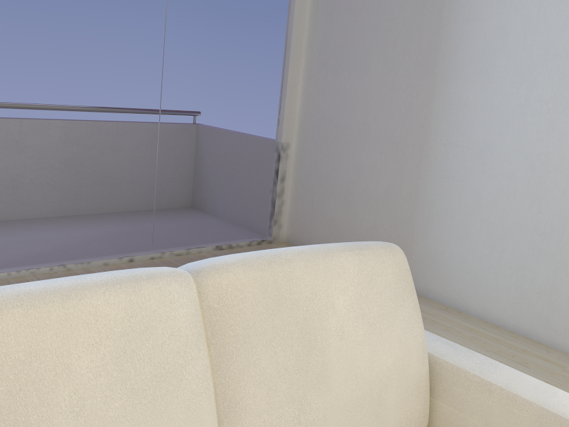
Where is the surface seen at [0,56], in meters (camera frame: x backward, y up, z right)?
(-3.12, 0.81, -1.47)

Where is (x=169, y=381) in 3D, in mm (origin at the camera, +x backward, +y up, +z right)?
(-1077, -295, -202)

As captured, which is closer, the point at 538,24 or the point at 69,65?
the point at 538,24

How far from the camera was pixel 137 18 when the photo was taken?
357cm

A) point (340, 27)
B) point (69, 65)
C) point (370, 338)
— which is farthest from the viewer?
point (340, 27)

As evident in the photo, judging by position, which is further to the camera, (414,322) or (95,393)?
(414,322)

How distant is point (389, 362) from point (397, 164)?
256 centimetres

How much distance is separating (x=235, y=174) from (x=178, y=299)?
3.22 meters

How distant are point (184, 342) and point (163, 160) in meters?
2.91

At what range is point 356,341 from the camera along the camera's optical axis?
1.38m

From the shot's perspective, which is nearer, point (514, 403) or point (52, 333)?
point (52, 333)

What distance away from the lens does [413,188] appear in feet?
12.5

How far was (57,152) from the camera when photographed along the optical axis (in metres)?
3.44

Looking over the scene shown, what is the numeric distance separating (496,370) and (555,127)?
1982mm

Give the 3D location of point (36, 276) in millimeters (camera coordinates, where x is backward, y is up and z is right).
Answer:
(-3460, -357, -1412)

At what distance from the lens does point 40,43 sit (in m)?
3.24

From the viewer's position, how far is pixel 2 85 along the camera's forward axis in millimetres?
3160

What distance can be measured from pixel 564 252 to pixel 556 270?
10cm

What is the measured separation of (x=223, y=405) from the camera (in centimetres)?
118

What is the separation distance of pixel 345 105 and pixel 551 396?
2987 mm

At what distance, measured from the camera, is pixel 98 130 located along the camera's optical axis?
3.57 meters

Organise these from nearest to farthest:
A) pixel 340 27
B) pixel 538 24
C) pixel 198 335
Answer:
pixel 198 335 → pixel 538 24 → pixel 340 27

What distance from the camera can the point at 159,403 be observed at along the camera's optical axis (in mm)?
1056
